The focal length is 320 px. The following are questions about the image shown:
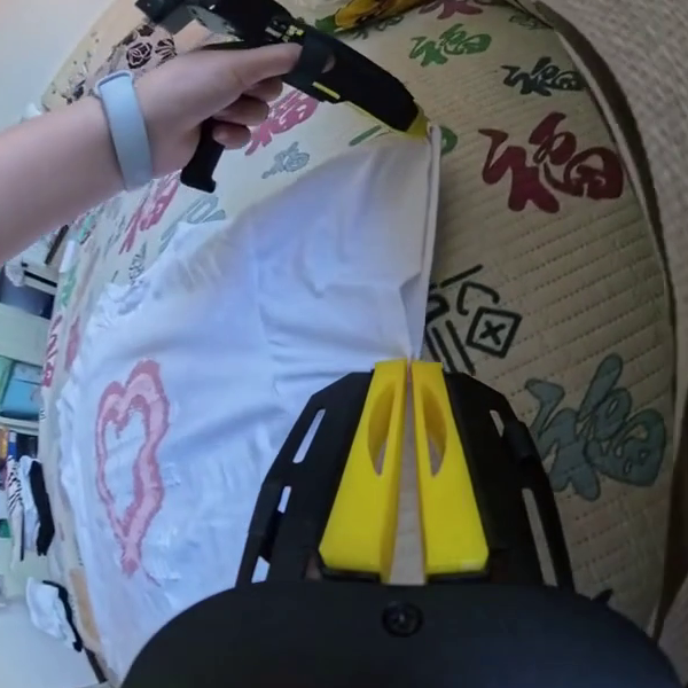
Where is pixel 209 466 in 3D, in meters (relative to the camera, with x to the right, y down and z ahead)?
(-0.109, 0.092, 0.236)

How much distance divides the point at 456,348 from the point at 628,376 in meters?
0.096

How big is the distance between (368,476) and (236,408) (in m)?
0.183

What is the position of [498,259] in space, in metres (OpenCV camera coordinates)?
(0.089, -0.052, 0.173)

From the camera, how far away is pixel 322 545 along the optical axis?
0.195 feet

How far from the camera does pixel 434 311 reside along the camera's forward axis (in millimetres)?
183

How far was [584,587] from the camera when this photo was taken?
100mm

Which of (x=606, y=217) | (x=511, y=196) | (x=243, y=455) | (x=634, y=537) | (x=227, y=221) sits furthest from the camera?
(x=227, y=221)

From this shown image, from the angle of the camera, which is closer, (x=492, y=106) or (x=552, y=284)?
(x=552, y=284)

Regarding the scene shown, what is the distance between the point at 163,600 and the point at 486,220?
1.439 feet

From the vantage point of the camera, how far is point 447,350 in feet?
0.565

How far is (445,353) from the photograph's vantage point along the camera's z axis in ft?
0.565

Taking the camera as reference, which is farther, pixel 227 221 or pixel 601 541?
pixel 227 221

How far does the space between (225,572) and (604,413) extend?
11.01 inches

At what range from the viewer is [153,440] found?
0.935 feet

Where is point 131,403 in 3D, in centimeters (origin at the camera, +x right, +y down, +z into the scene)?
(-24.2, 5.9, 32.4)

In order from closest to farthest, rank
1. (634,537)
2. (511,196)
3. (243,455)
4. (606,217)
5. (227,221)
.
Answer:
(634,537) → (606,217) → (511,196) → (243,455) → (227,221)

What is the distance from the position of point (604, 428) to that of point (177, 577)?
354 mm

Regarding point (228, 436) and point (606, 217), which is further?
point (228, 436)

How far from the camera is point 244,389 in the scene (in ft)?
0.769

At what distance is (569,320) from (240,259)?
10.13 inches

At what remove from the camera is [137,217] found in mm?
495

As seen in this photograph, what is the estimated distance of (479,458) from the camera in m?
0.072
